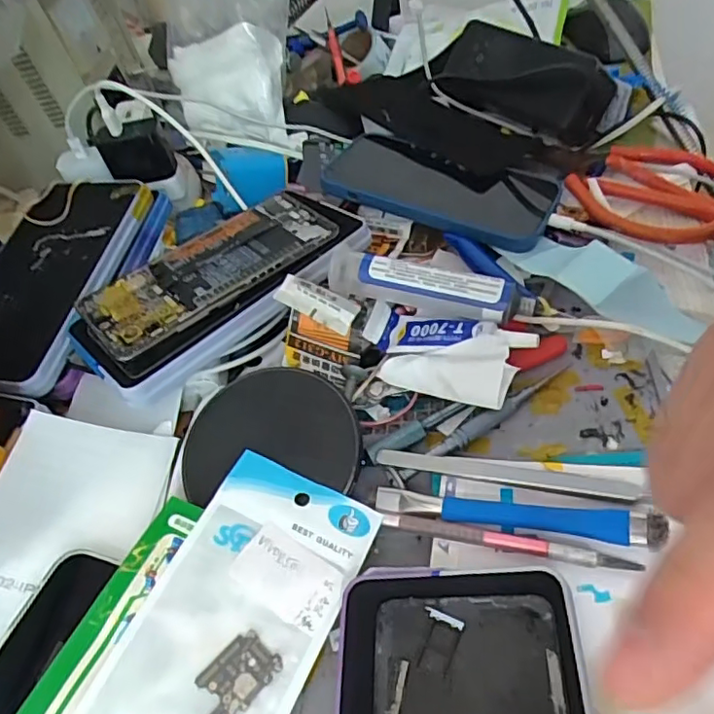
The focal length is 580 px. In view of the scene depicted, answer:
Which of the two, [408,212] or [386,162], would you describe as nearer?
[408,212]

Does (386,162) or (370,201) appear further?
(386,162)

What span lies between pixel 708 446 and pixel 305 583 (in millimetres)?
197

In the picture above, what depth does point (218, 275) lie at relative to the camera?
0.365 meters

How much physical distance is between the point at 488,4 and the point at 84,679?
24.14 inches

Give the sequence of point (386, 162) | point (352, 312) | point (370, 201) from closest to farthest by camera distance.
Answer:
point (352, 312), point (370, 201), point (386, 162)

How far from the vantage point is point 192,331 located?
0.343m

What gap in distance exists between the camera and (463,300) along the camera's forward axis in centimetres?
32.7

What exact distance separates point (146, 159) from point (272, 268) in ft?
0.624

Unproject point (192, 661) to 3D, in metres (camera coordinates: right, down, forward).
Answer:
(-0.071, 0.131, 0.248)

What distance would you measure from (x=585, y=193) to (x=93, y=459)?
37.1 cm

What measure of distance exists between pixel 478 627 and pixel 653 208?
12.63 inches

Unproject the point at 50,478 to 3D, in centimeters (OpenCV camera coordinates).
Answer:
(-16.5, 6.5, 31.2)

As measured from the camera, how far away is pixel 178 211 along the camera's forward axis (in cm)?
50.9

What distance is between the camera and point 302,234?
1.282ft

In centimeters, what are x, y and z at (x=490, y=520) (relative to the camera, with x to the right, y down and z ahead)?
(6.3, 7.7, 27.2)

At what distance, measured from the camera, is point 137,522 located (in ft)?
1.015

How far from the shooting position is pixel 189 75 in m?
0.524

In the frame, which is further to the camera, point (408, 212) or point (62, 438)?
point (408, 212)

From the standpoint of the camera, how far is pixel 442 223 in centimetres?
39.4

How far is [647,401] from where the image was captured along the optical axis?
1.013 feet

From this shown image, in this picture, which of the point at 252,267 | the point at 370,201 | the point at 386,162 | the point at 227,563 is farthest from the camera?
the point at 386,162

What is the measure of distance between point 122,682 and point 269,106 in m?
0.441
